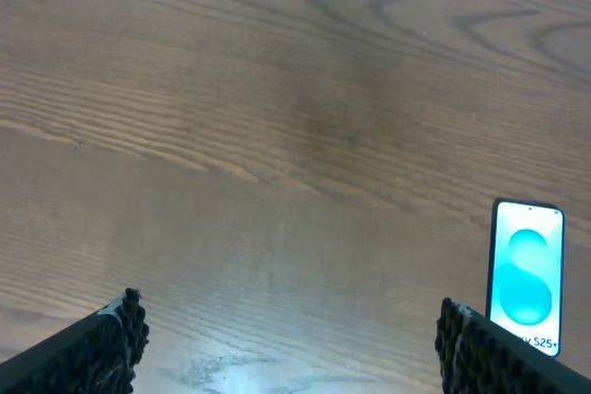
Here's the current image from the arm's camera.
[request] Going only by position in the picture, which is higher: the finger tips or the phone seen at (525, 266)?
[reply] the phone seen at (525, 266)
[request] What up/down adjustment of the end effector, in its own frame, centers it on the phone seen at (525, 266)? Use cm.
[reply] down: 16.1 cm
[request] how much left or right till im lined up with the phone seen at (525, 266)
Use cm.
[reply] right: 24.8 cm
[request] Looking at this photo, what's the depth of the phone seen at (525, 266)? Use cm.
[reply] 37.8 cm
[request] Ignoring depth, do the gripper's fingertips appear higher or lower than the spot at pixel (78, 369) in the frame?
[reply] higher
